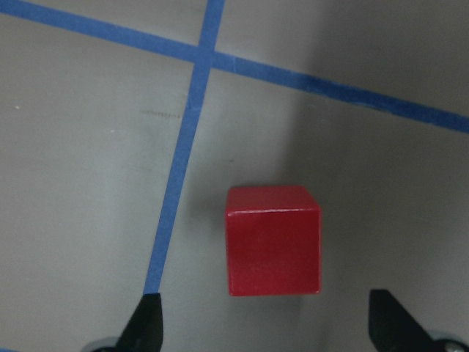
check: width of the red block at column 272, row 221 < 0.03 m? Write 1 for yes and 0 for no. 0
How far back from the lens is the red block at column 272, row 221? 0.167 m.
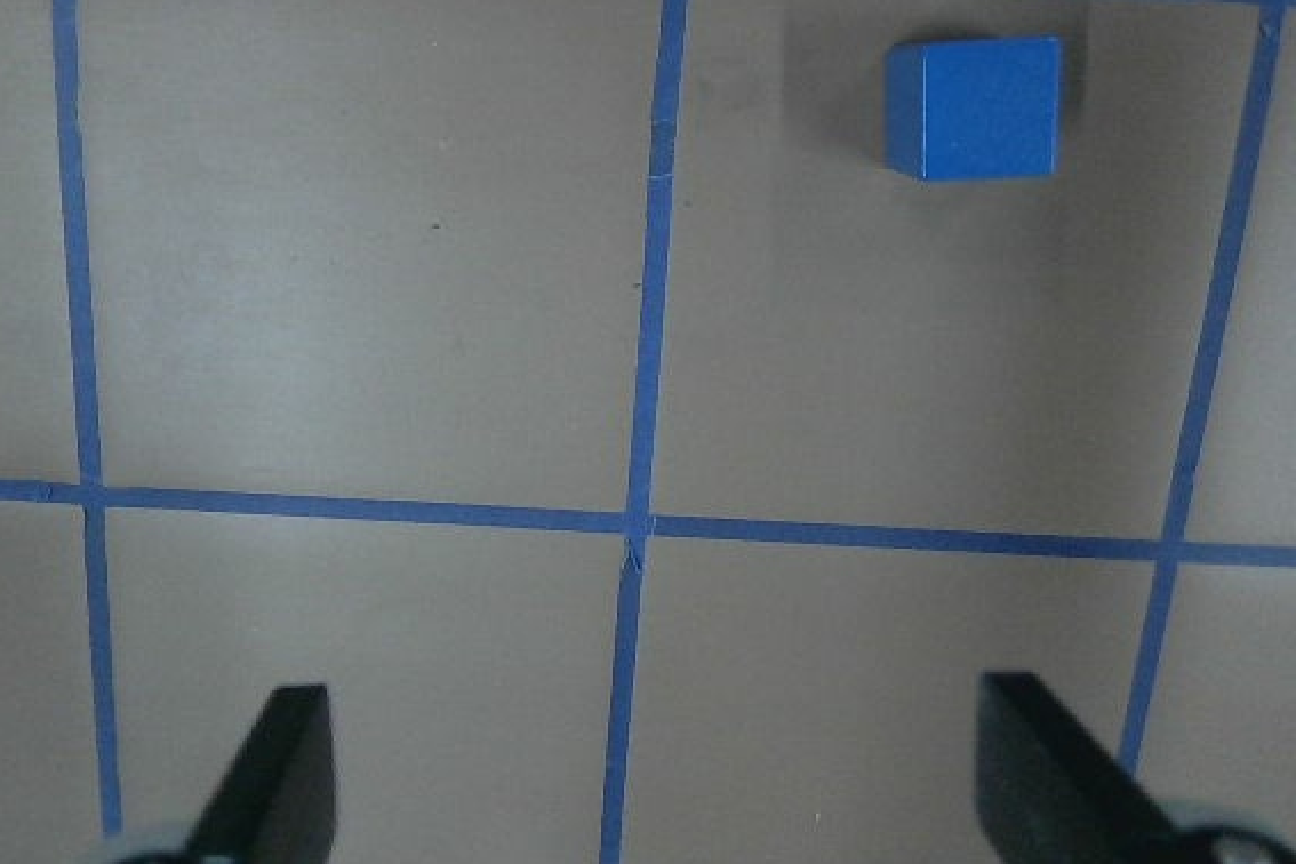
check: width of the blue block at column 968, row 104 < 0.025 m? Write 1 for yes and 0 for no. 0
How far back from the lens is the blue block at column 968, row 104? 0.378 m.
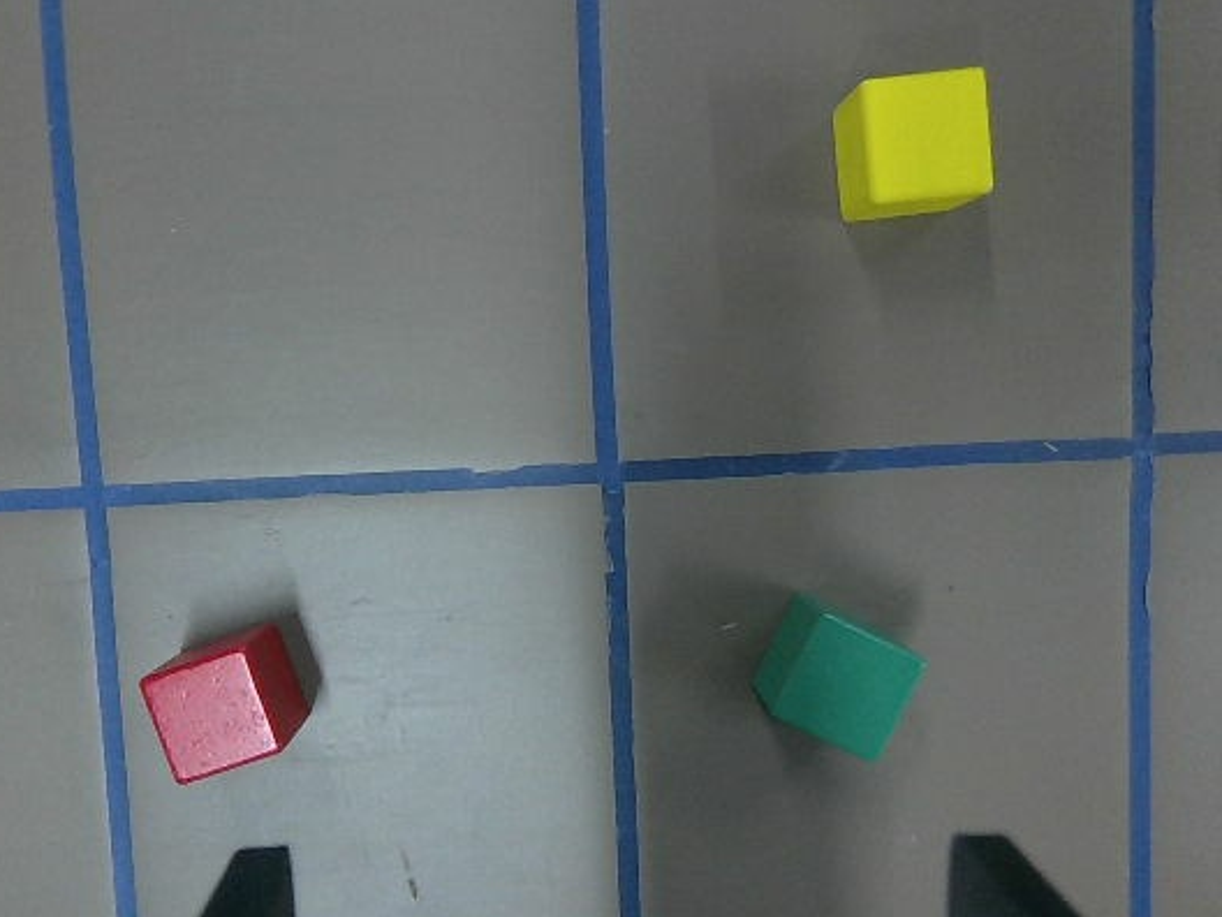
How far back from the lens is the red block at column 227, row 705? 0.443 m.
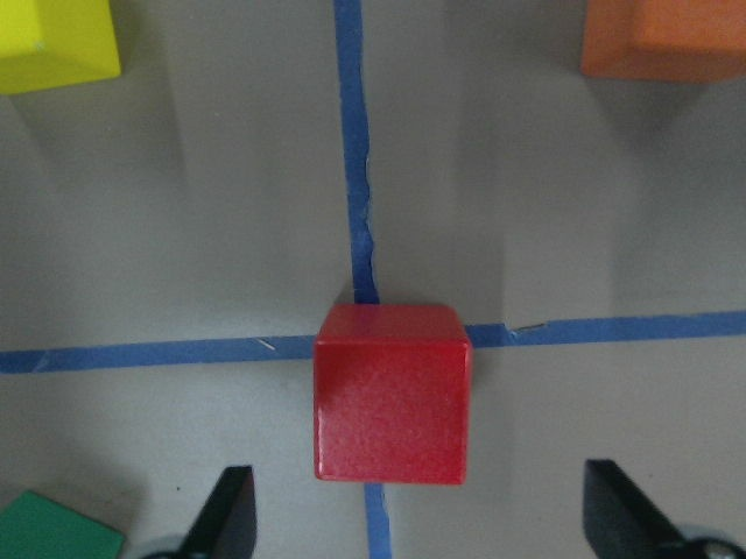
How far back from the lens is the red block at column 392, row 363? 0.166 m.
